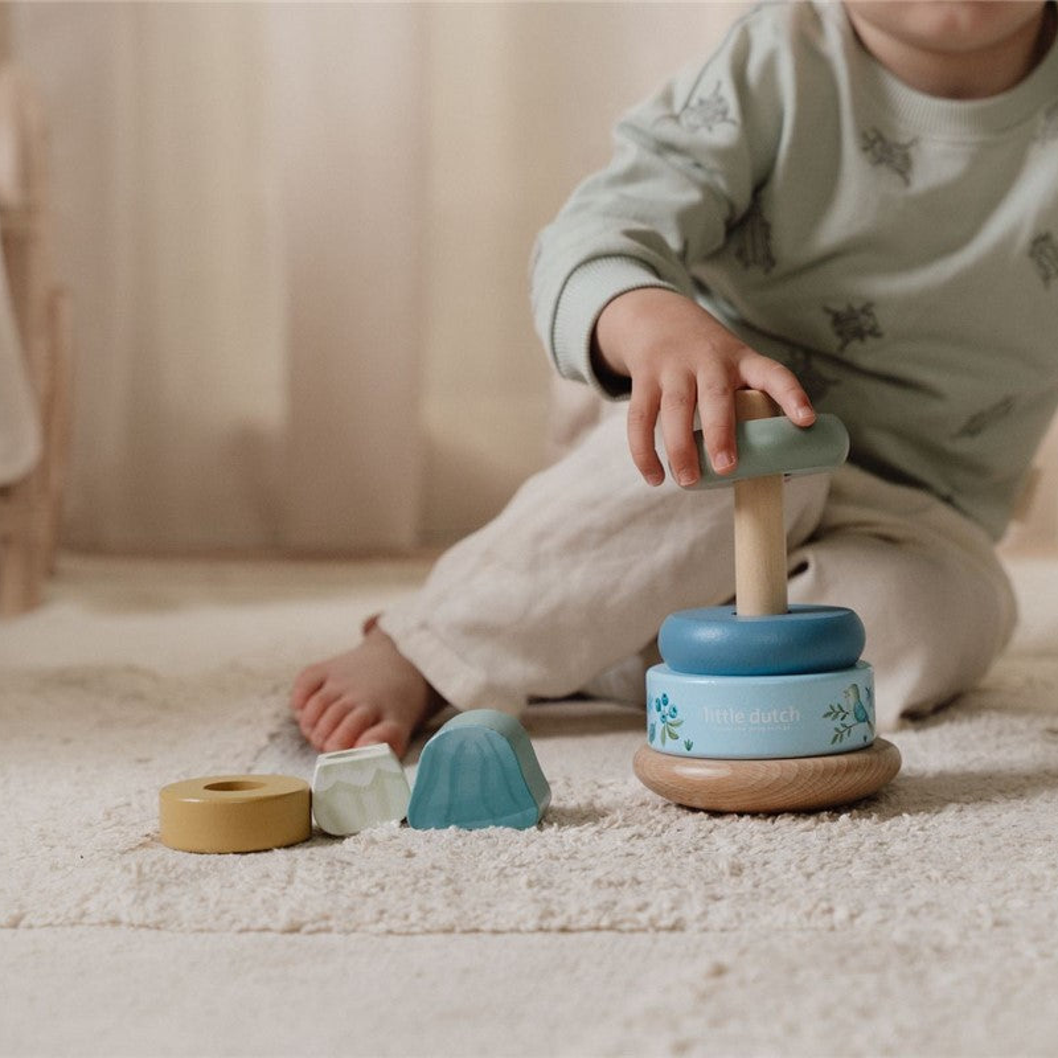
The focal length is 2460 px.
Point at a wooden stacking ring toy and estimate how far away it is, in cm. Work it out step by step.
Position in the image: (766, 660)
Endpoints: (759, 810), (771, 404)
Apparent size = √((771 − 759)² + (810 − 404)²) = 406 px
Physical size ≈ 17.1 cm
Distance from the camera = focal length × physical size / apparent size = 2460 × 17.1 / 406 = 103.6 cm
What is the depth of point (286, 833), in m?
1.01
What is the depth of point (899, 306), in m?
1.35
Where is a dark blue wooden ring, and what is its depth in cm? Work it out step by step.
Position in the image: (761, 642)
Endpoints: (659, 643), (865, 639)
Apparent size = √((865 − 659)² + (643 − 639)²) = 206 px
Physical size ≈ 8.8 cm
Distance from the camera = focal length × physical size / apparent size = 2460 × 8.8 / 206 = 105.1 cm
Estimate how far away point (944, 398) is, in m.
1.38
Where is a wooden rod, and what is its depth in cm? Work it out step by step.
Position in the image: (759, 527)
Endpoints: (755, 390), (761, 615)
Apparent size = √((761 − 755)² + (615 − 390)²) = 225 px
Physical size ≈ 9.7 cm
Distance from the camera = focal length × physical size / apparent size = 2460 × 9.7 / 225 = 106.1 cm
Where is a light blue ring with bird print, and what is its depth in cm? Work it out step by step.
Position in the image: (761, 714)
Endpoints: (648, 716), (872, 710)
Apparent size = √((872 − 648)² + (716 − 710)²) = 224 px
Physical size ≈ 9.4 cm
Distance from the camera = focal length × physical size / apparent size = 2460 × 9.4 / 224 = 103.2 cm
